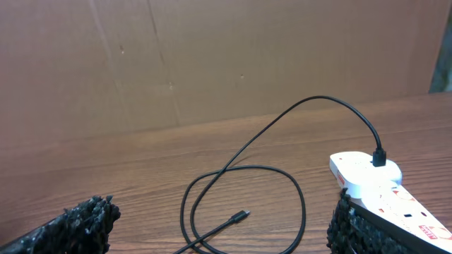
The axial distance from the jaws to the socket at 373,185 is 0.15 m.
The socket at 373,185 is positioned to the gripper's right.
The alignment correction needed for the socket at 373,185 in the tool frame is 0.18 m right and 0.11 m down.
